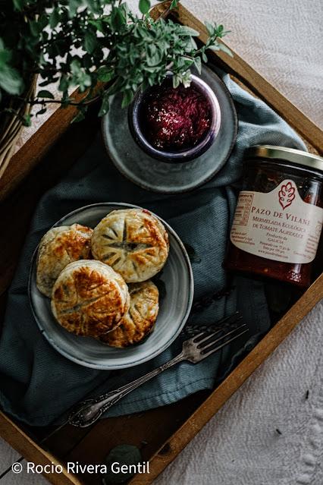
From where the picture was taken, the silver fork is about 769 mm away.
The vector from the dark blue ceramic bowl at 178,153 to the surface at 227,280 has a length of 142 mm.
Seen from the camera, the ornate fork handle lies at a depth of 759 mm.
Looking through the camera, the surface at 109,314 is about 702 mm away.
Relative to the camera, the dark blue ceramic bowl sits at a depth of 712 mm.
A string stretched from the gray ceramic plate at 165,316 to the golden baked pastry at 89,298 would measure 87 mm.
